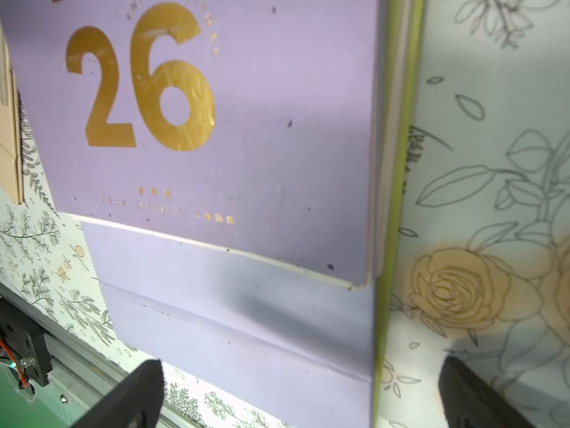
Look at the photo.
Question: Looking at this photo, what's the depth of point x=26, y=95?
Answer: ~0.130 m

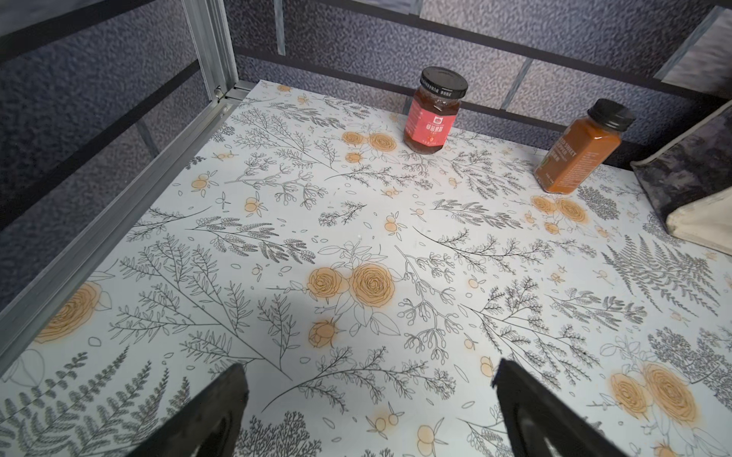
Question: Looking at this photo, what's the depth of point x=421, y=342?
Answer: ~0.202 m

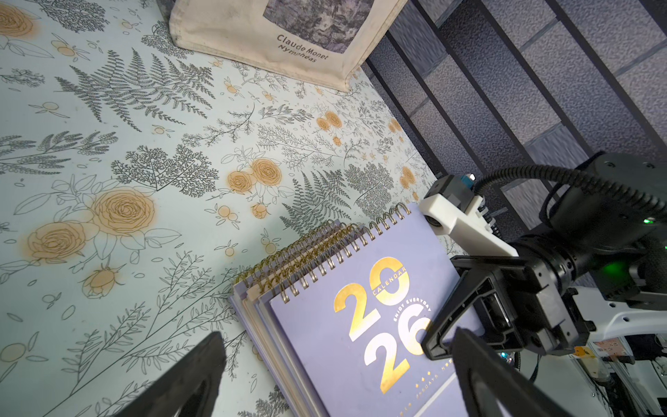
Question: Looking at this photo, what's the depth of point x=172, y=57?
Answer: ~0.294 m

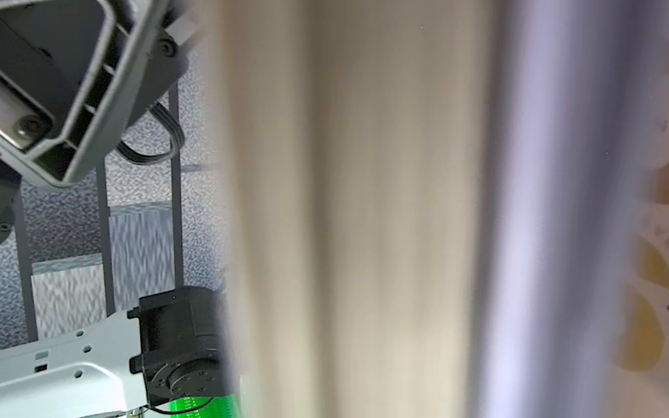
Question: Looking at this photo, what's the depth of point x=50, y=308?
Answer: ~0.736 m

